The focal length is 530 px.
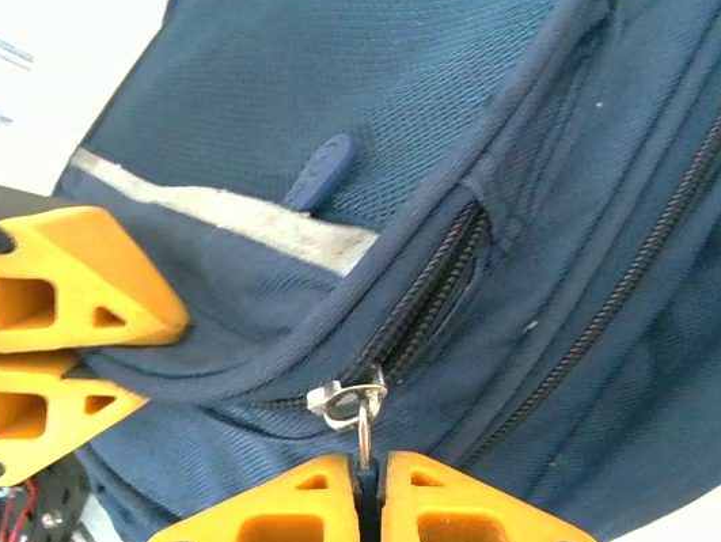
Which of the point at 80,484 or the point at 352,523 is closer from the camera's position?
the point at 352,523

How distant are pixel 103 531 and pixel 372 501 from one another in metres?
0.351

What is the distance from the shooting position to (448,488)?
0.076 metres

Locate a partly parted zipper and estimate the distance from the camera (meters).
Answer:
(436, 277), 0.102 meters

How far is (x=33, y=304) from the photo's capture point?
11.2cm

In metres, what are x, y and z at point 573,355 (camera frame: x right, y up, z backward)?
(0.047, -0.019, -0.115)

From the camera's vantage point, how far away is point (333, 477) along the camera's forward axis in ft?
0.263

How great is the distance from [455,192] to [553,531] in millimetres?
60

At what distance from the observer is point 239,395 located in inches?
4.02

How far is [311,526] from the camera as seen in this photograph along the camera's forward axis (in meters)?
0.071

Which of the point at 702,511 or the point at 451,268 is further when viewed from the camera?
the point at 702,511

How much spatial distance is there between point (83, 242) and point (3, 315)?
0.021 meters

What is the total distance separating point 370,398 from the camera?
3.91 inches

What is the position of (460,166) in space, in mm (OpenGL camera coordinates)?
(19, 20, -100)

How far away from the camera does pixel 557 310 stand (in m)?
0.111

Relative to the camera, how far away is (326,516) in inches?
2.72

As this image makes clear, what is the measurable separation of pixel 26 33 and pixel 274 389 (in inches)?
26.46

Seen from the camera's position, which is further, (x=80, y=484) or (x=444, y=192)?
(x=80, y=484)
